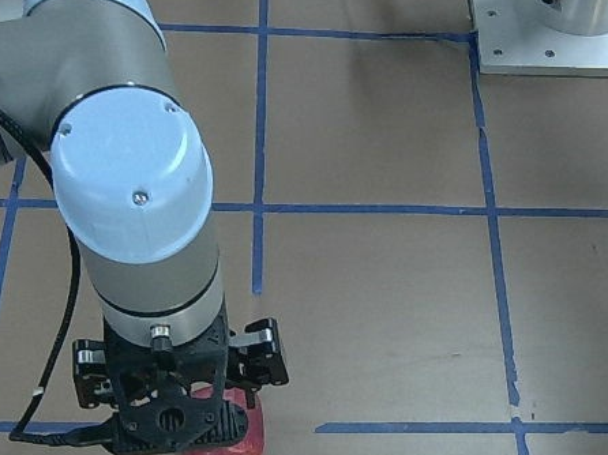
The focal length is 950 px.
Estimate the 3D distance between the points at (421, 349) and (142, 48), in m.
0.460
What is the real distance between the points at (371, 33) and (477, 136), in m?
0.184
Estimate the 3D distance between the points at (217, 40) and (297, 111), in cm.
13.9
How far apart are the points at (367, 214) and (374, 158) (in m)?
0.072
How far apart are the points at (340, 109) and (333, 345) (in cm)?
28.9
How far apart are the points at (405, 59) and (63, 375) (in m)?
0.522
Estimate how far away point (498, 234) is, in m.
0.978
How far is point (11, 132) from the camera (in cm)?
52.0
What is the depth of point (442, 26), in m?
1.107
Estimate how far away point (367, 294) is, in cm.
93.1
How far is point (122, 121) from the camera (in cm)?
46.8
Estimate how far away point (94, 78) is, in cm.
50.8
